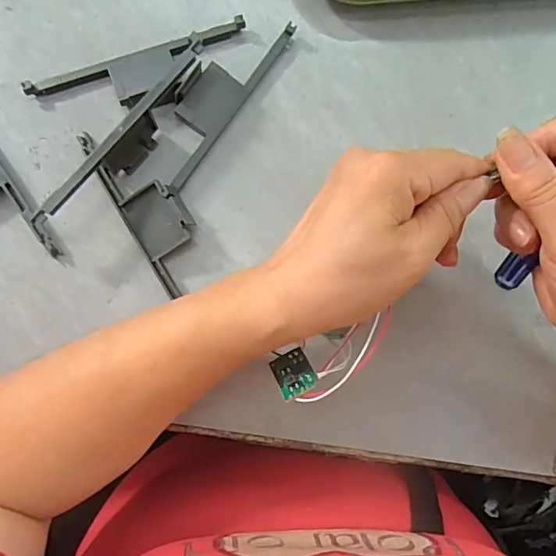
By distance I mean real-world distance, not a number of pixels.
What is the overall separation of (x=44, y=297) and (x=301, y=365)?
161 millimetres

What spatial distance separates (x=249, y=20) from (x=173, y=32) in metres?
0.050

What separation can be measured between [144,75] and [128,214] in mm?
89

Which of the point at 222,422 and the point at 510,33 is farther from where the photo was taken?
the point at 510,33

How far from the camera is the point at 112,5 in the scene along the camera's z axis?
30.6cm

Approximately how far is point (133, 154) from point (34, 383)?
0.473ft

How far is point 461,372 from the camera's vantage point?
301 millimetres

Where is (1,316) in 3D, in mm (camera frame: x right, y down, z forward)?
(-161, 23, 280)

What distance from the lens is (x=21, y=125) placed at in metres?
0.294

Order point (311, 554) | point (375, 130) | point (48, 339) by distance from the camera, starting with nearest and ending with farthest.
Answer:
1. point (311, 554)
2. point (48, 339)
3. point (375, 130)

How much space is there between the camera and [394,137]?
314mm

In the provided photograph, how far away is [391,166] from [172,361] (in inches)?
5.03

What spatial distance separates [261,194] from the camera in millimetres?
302

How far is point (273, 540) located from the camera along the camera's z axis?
24.0 centimetres

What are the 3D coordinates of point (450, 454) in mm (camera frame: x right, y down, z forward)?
(107, 109, 297)

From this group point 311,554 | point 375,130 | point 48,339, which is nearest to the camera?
point 311,554

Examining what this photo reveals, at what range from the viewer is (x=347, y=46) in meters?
0.318

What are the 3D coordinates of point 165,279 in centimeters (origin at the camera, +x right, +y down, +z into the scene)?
(-6.7, 0.1, 28.5)

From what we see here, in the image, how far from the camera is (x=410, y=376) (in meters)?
0.300

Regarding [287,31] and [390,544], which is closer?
[390,544]

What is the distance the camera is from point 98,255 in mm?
290

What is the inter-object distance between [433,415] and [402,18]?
261mm

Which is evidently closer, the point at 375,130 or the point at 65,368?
the point at 65,368
